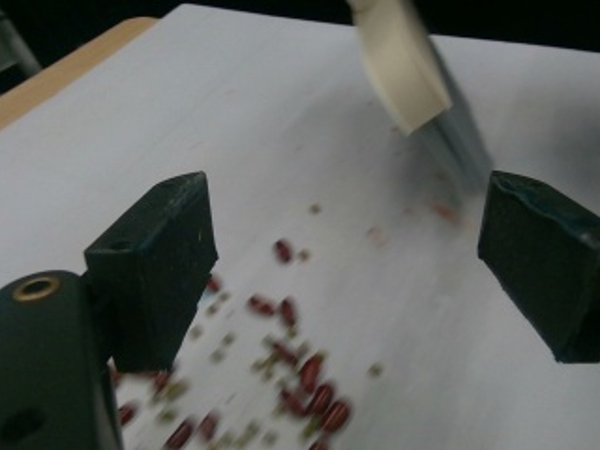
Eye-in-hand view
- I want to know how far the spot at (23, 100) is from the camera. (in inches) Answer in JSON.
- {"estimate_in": 17.2}
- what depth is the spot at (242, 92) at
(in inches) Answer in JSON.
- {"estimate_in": 14.3}
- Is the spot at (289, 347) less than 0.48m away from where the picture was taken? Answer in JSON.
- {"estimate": true}
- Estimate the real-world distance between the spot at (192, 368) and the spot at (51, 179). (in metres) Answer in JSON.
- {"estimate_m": 0.204}
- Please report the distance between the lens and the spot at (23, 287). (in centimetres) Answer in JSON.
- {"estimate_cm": 7.3}
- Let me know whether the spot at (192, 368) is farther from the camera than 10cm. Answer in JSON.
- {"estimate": true}
